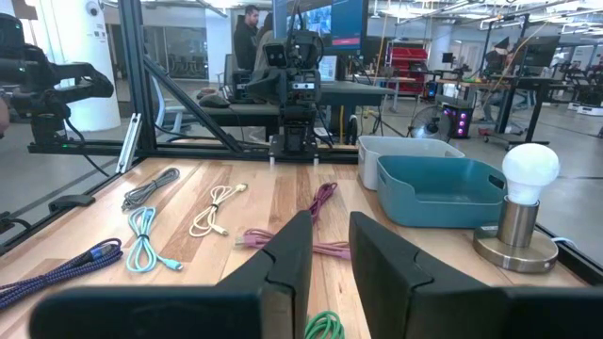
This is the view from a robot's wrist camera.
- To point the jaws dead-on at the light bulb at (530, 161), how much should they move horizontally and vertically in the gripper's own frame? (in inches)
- right: 10.4 inches, down: 2.5 inches
